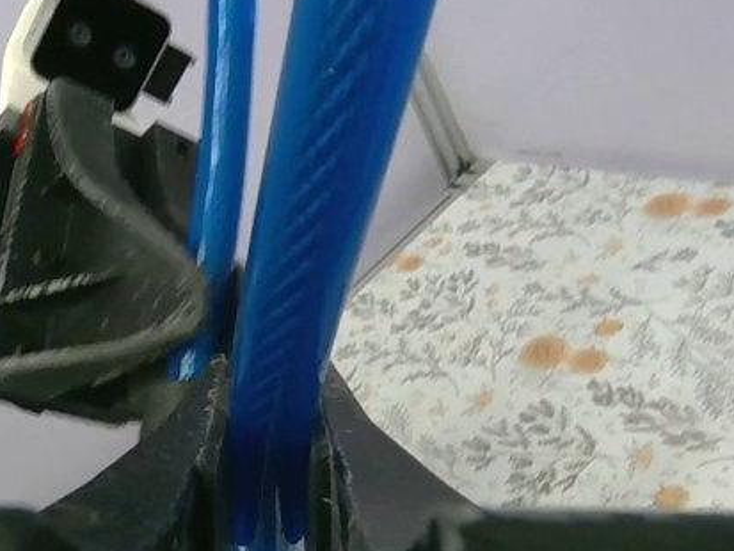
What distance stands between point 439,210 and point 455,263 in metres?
0.141

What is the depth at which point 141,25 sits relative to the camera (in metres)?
0.268

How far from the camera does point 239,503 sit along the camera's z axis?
0.111 meters

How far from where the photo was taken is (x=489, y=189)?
90.5 centimetres

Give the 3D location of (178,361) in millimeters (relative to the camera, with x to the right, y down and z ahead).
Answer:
(-45, 20, 177)

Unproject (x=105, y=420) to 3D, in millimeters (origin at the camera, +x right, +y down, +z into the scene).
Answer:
(-79, 44, 224)

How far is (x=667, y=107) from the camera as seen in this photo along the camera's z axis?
2.438 feet

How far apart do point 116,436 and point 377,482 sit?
77.8 cm

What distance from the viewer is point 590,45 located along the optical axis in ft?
2.465

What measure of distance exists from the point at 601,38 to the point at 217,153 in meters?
0.639

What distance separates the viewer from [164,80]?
0.286 metres

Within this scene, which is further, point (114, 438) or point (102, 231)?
point (114, 438)

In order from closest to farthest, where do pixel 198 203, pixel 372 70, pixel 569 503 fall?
pixel 372 70, pixel 198 203, pixel 569 503

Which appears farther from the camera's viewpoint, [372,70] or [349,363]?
[349,363]

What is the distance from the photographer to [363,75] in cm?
7.5

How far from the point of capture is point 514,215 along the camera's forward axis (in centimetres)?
84.3

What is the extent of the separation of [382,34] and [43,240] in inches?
6.72

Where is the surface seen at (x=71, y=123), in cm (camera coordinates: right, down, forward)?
(-9.0, -4.6, 22.5)

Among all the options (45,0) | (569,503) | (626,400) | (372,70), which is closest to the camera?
(372,70)

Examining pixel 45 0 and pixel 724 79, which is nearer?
pixel 45 0

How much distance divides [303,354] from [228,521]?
0.028m

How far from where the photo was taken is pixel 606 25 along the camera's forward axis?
28.53 inches
